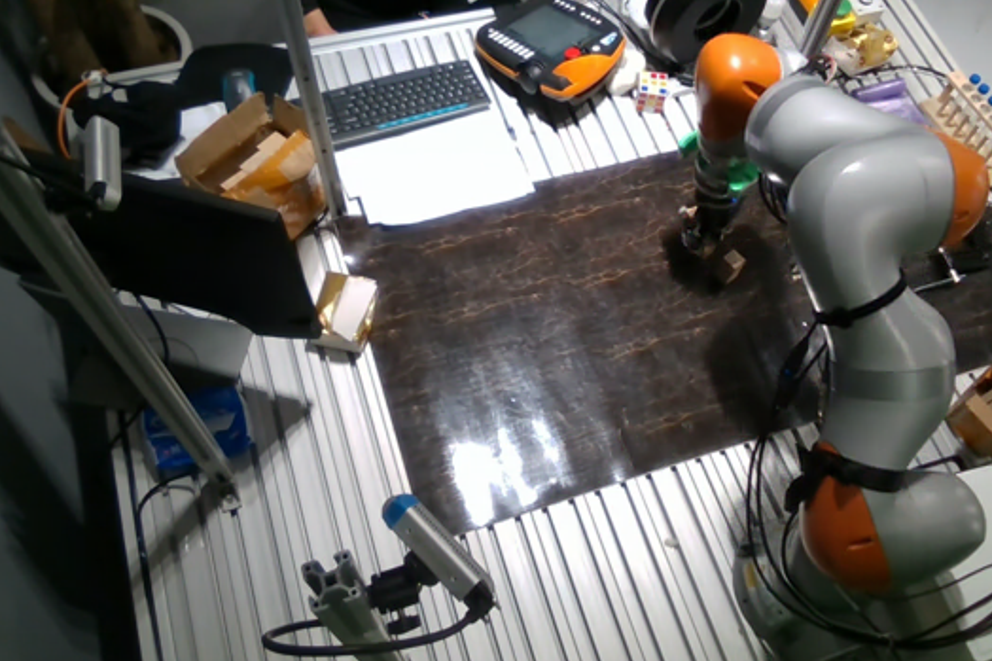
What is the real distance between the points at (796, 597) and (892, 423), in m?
0.348
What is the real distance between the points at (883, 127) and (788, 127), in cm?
11.1
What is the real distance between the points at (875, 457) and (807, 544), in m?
0.131
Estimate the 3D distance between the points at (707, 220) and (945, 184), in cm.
61.6
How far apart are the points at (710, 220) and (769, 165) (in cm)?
40.6
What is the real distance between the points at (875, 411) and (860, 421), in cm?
2.0
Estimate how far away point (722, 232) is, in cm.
157.1
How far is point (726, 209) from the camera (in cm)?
144.6
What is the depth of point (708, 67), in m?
1.216
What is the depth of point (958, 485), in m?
1.016
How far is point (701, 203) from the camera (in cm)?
145.6
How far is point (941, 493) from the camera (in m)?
0.993
